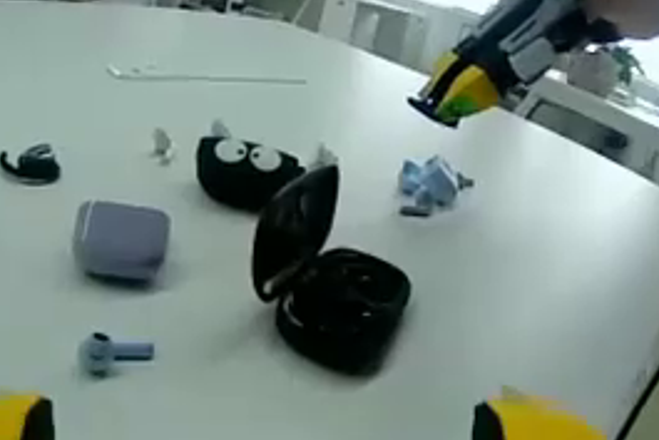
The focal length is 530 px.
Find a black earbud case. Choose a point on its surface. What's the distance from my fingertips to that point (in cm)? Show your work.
Where the fingertips would meet: at (251, 362), depth ≈ 12.4 cm
Black earbud case: at (339, 299), depth ≈ 24.7 cm
Ahead = object depth − fingertip depth = 24.7 − 12.4 = 12.3 cm
Right of the fingertips ≈ 4.0 cm
Down from the fingertips ≈ 1.7 cm
Distance = √(ahead² + right² + down²) = √(12.3² + 4.0² + 1.7²) = 13.0 cm
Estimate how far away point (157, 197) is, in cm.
34.7
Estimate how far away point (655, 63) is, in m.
3.546
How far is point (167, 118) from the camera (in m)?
0.497
